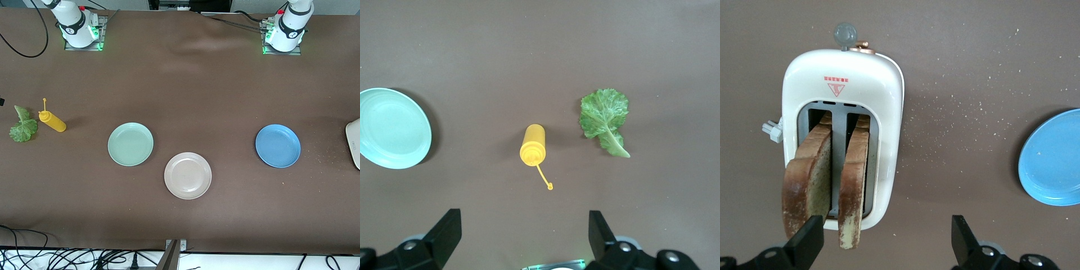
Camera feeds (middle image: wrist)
Does the green lettuce leaf at [604, 117] appear on the left or right relative to the tool tip?
[a] left
[b] right
b
In the wrist-mounted camera's picture, how far above or below the tool's aim does the green lettuce leaf at [604, 117] appear?
[a] down by 6.2 centimetres
[b] up by 6.2 centimetres
b
How far ahead of your fingertips is the green lettuce leaf at [604, 117], counting only the way the gripper faces?
[a] 33.8 centimetres
[b] 17.1 centimetres
a
Euclidean distance, fingertips → the yellow squeeze bottle at [533, 145]?
[a] 184.4 centimetres
[b] 46.2 centimetres
[c] 92.3 centimetres
[d] 23.1 centimetres
d
